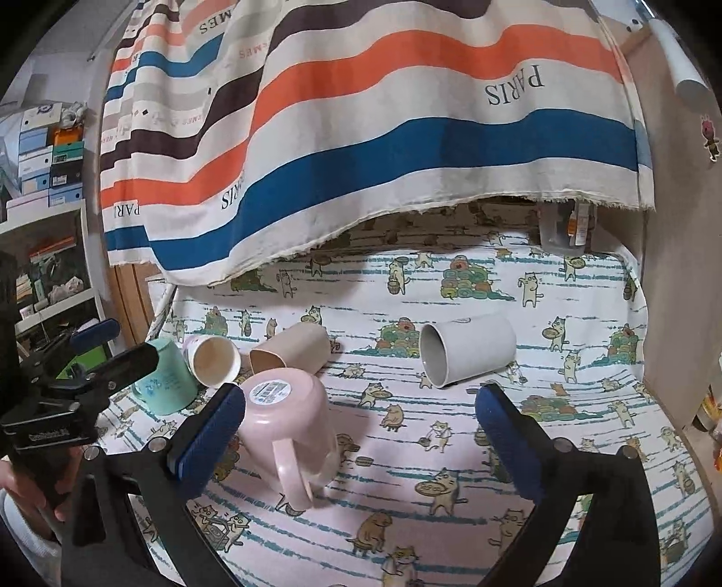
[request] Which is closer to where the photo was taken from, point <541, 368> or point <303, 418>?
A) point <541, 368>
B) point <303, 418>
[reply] B
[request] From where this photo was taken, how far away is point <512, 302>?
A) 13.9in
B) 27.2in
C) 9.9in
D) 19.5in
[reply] A
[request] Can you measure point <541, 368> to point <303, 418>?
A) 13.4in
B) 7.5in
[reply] A
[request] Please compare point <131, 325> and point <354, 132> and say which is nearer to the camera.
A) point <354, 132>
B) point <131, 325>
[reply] A
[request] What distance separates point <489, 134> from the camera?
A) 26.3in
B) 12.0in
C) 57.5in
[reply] B
